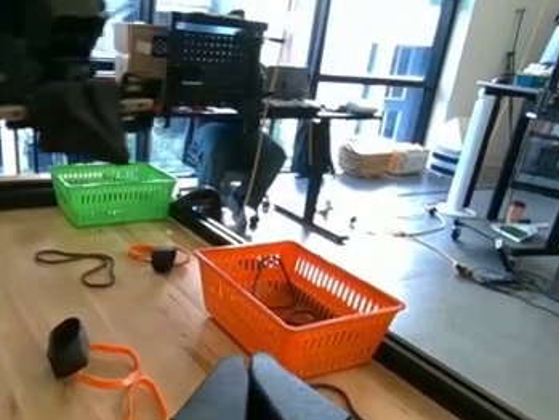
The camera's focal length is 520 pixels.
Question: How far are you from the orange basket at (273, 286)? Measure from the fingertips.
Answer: 400 millimeters

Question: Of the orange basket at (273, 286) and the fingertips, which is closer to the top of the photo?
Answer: the orange basket at (273, 286)

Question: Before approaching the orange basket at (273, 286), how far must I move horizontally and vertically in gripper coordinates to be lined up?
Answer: right: 57 millimeters, down: 121 millimeters

